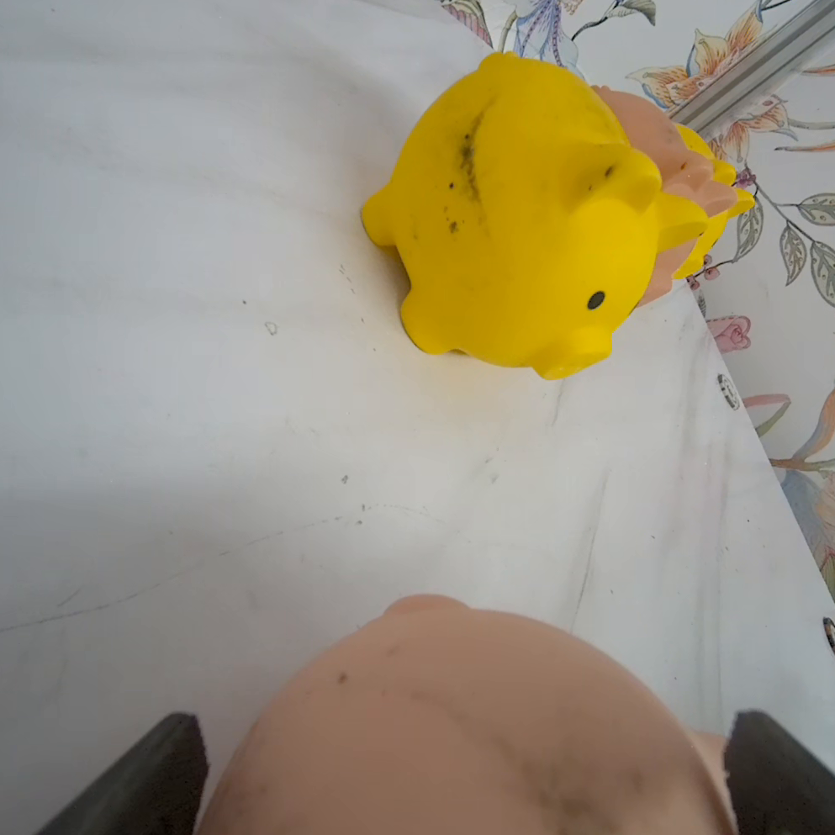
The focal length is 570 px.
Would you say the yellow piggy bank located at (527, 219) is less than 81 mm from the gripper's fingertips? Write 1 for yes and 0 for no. 0
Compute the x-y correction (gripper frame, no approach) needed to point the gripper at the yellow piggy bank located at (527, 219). right: 20 mm, then up: 61 mm
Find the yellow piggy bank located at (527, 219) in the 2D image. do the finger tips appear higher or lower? lower
